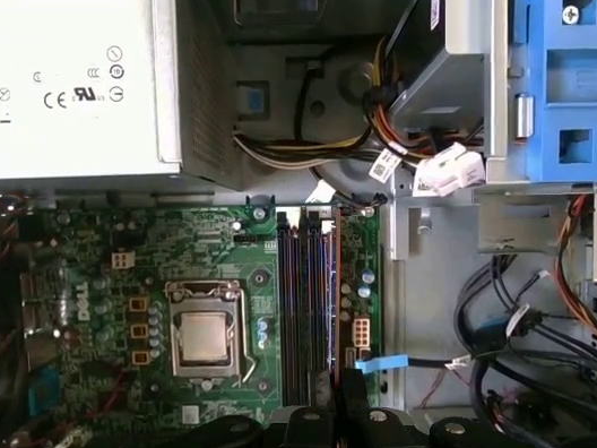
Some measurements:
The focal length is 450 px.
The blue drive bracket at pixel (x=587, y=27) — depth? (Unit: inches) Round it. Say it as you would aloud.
Six inches

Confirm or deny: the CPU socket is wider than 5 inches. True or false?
False

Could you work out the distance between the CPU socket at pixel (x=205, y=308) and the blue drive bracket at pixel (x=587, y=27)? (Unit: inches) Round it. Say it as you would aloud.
Ten inches

